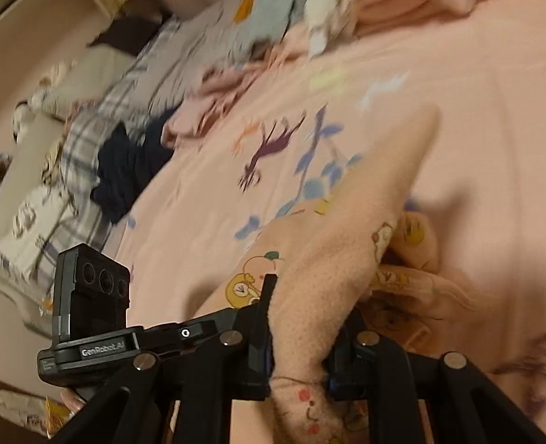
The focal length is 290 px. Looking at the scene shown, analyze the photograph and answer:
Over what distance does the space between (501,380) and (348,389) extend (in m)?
0.12

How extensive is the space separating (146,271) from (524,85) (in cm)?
56.4

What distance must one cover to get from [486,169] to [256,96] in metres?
0.42

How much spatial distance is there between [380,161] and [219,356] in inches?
3.43

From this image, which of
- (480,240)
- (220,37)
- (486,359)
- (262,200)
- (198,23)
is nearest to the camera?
(486,359)

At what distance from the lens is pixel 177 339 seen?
167 mm

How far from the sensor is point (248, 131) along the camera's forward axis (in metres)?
0.44

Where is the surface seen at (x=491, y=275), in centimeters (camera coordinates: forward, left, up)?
(13.5, -13.2, -3.4)

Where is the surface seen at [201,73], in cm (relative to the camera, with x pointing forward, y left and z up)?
(54.6, 16.1, 31.7)

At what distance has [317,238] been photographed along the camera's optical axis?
9.4 centimetres

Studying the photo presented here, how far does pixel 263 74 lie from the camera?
20.96 inches

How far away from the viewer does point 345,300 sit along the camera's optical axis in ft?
0.27

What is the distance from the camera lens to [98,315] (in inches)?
7.75

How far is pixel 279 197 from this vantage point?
31.2 centimetres

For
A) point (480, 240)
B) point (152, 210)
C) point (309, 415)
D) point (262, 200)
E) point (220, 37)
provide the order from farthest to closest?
1. point (220, 37)
2. point (152, 210)
3. point (262, 200)
4. point (480, 240)
5. point (309, 415)

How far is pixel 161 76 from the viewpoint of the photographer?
806 mm

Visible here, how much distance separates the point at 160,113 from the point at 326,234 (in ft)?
2.85

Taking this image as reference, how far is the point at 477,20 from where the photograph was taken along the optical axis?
0.21 metres

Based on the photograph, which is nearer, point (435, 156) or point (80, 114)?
point (435, 156)

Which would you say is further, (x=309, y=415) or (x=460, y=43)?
(x=460, y=43)

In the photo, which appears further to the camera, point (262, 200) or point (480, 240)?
point (262, 200)

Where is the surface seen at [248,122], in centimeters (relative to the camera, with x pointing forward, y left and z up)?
(44.8, 4.2, 16.3)

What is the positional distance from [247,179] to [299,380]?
0.32 meters
